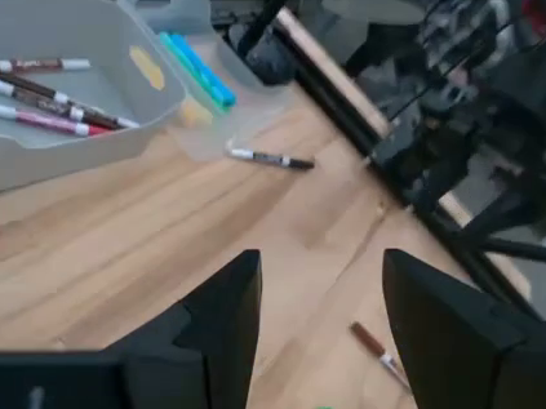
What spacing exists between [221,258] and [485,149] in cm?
26.6

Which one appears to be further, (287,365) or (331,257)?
(331,257)

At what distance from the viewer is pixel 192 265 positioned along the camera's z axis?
39.8 centimetres

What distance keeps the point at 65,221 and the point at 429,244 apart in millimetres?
541

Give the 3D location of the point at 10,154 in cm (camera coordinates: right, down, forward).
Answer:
(-18.2, -3.5, 29.5)

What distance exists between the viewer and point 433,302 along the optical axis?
7.7 centimetres

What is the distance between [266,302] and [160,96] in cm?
23.4

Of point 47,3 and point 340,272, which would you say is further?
point 340,272

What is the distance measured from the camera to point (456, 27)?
9.021 feet

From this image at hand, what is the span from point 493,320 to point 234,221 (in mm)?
400

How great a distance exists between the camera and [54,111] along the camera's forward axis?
393mm

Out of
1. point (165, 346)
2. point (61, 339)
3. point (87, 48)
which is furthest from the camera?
point (87, 48)

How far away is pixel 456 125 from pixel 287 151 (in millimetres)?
264

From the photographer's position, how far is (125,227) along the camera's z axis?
1.244ft

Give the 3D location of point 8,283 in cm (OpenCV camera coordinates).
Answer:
(-18.8, 5.6, 30.2)

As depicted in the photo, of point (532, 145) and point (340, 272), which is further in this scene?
point (340, 272)

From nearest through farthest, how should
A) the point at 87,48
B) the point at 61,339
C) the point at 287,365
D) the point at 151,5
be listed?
the point at 61,339 < the point at 287,365 < the point at 87,48 < the point at 151,5

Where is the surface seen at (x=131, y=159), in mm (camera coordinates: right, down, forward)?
(-142, -45, 424)

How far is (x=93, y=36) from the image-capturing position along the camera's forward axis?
16.99 inches

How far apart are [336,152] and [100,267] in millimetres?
423

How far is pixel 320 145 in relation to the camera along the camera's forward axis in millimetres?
651

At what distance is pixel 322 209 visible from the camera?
0.562 m

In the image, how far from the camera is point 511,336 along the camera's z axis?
0.061 meters
